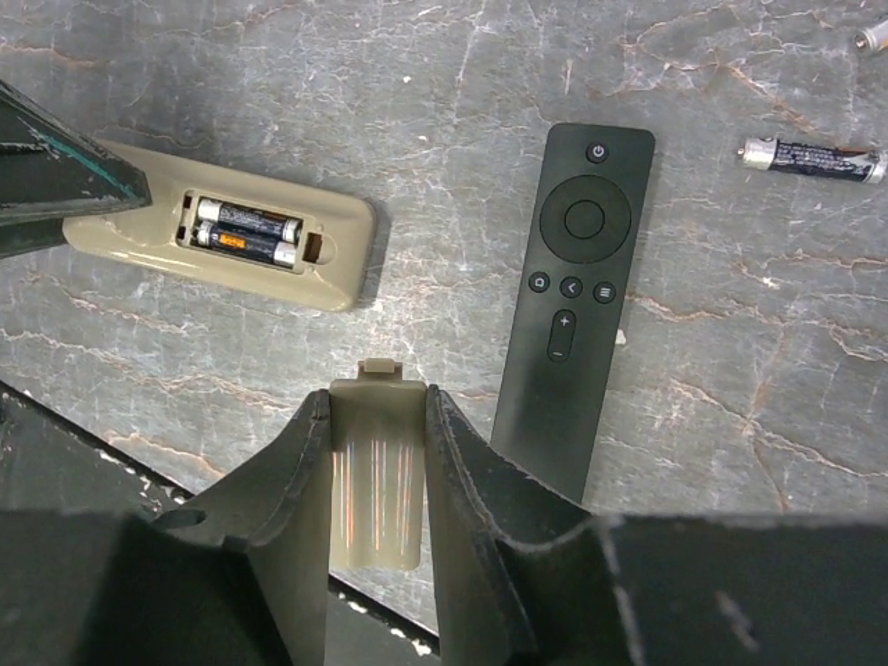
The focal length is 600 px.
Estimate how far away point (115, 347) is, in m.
0.31
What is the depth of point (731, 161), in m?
0.21
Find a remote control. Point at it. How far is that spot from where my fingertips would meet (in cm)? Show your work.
Where the fingertips would meet: pixel (381, 404), depth ≈ 14.9 cm
Remote control: pixel (595, 167), depth ≈ 21.8 cm
Ahead = object depth - fingertip depth = 21.8 - 14.9 = 6.9 cm
Right of the fingertips ≈ 7.8 cm
Down from the fingertips ≈ -7.8 cm
Total distance = √(ahead² + right² + down²) = √(6.9² + 7.8² + (-7.8)²) = 13.0 cm
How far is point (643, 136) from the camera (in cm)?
21.3
